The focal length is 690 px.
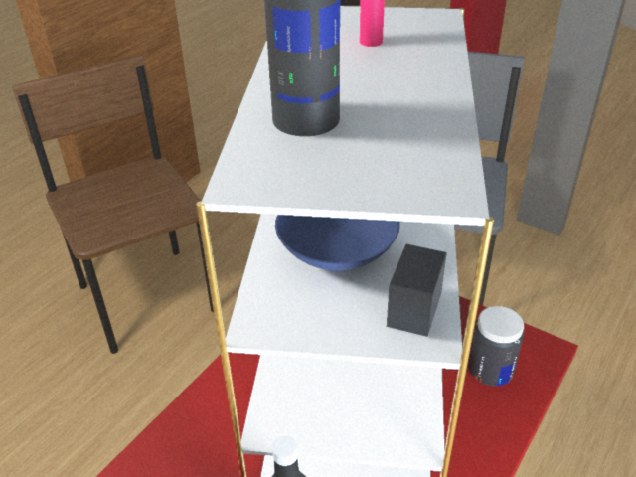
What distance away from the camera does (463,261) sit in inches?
107.67

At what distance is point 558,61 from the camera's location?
8.036 ft

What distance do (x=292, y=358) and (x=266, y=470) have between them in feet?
0.717

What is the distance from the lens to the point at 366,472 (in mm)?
1115

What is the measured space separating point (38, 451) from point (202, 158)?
165.2 centimetres

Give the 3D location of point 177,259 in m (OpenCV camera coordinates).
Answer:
(-0.566, 0.086, 2.774)

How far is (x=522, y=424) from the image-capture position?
1.189 metres

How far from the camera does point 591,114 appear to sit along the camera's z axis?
248.8 cm

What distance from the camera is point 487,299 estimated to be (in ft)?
8.430

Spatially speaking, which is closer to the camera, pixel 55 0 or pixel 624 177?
pixel 55 0

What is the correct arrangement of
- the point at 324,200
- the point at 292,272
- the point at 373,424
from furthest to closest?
1. the point at 373,424
2. the point at 292,272
3. the point at 324,200

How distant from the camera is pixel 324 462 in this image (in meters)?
1.131

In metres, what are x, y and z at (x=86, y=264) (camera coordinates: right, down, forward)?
(-0.716, 0.082, 2.134)

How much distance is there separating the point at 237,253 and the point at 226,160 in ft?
6.887

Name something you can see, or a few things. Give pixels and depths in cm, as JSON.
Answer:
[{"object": "bowl", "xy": [336, 239], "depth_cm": 92.6}, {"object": "block", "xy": [415, 289], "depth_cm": 75.6}]

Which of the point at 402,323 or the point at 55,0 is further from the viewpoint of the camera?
the point at 55,0

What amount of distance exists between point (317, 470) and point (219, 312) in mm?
488

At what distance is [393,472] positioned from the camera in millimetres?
1114
